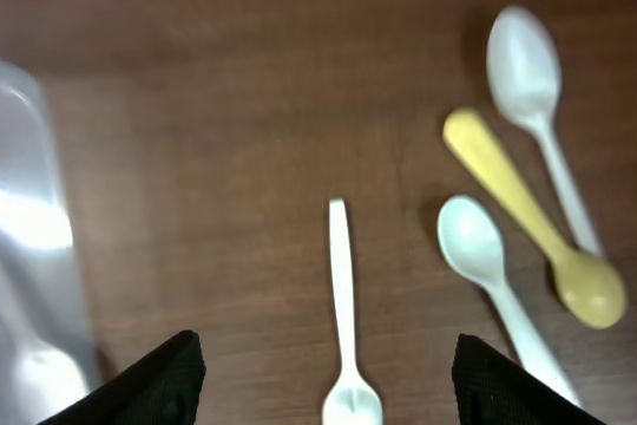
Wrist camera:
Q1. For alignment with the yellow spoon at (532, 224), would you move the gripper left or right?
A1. right

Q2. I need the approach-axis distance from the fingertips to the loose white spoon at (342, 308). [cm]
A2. 11.0 centimetres

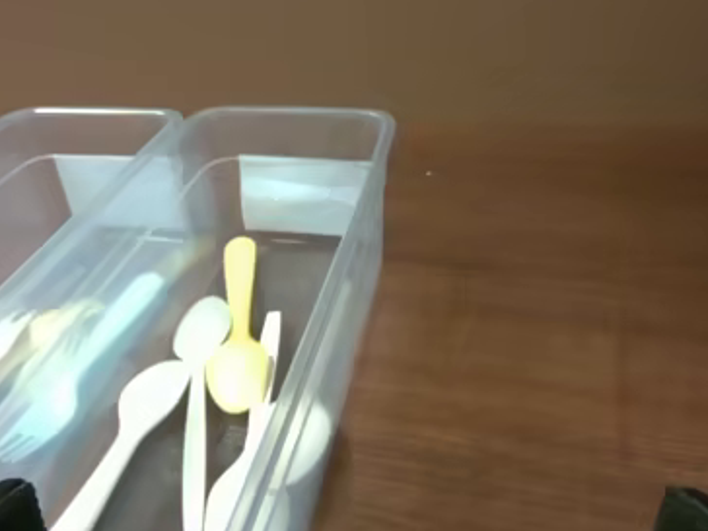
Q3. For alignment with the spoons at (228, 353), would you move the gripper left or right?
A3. left

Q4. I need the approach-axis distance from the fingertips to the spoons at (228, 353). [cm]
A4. 22.2 centimetres

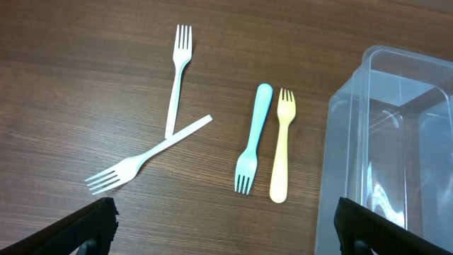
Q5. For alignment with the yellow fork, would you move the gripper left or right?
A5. right

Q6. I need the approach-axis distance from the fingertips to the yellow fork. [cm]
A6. 19.6 centimetres

